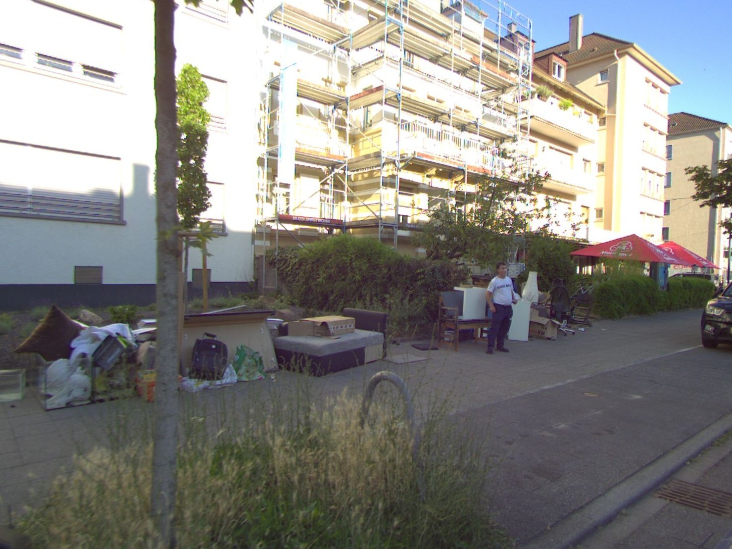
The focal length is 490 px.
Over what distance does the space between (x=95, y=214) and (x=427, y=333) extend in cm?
792

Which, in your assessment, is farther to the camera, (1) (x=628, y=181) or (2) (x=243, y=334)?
(1) (x=628, y=181)

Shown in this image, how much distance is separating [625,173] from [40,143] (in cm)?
2985

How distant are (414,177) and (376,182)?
4.84 ft

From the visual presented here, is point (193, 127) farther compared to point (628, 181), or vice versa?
point (628, 181)

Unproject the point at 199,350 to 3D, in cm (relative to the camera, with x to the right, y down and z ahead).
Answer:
(-191, 83, 559)

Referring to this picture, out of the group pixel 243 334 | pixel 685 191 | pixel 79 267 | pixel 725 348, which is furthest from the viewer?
pixel 685 191

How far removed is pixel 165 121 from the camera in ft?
7.08

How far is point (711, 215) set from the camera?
160 ft

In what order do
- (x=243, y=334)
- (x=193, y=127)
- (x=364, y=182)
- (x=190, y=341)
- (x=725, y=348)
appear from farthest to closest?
(x=364, y=182) > (x=725, y=348) > (x=243, y=334) > (x=190, y=341) > (x=193, y=127)

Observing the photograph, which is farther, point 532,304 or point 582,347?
point 532,304

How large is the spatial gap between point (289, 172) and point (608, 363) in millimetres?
10020

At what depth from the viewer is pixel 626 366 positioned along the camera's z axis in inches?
301

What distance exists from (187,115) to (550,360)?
7.12 metres

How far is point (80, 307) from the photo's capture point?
882 centimetres

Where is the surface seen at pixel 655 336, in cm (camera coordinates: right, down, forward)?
(643, 134, 1102)

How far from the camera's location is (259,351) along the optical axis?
6.12 m

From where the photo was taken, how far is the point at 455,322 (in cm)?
871

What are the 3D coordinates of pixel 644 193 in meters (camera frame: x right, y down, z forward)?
(17.77, -4.99, 31.67)

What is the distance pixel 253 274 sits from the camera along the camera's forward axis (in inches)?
601

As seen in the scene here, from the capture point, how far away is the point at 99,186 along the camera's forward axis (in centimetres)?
1117

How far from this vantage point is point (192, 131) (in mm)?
2215

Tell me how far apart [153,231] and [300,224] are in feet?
18.1
